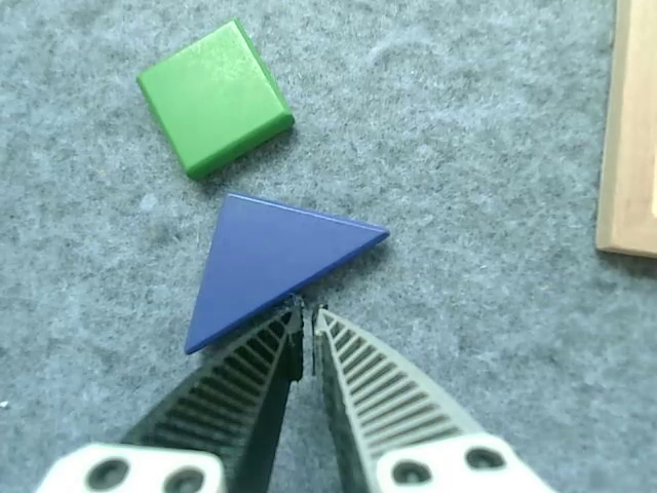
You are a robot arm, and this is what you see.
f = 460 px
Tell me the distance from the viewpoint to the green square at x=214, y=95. 13.4 centimeters.
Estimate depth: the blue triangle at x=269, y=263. 12.7 centimeters.
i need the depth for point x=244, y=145 13.4 centimeters.
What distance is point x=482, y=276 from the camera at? 13.1 centimeters.
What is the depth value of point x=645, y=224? 11.9 centimeters.
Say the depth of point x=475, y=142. 13.5 centimeters.
